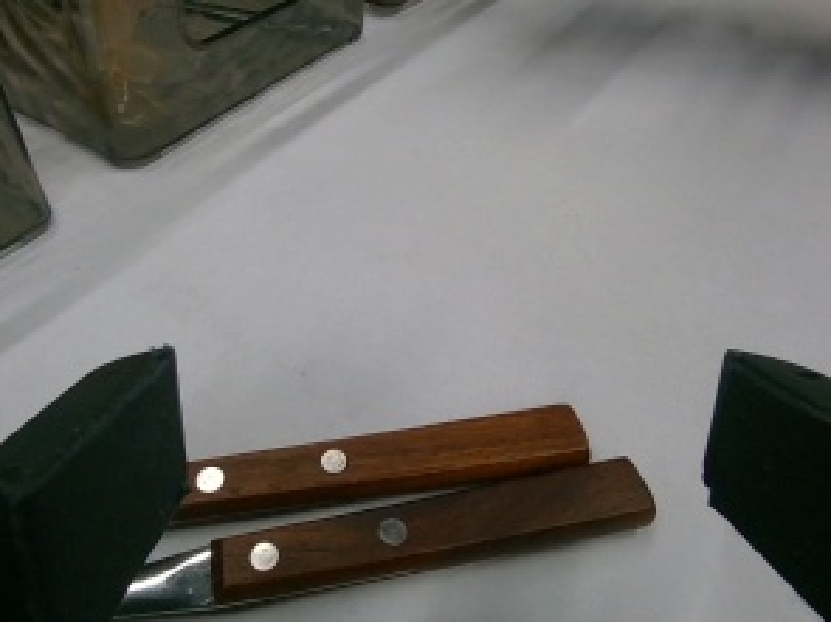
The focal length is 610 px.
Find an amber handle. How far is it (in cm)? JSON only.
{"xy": [463, 527], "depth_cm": 13.1}
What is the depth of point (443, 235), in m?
0.208
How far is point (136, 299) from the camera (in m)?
0.178
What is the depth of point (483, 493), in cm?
13.6
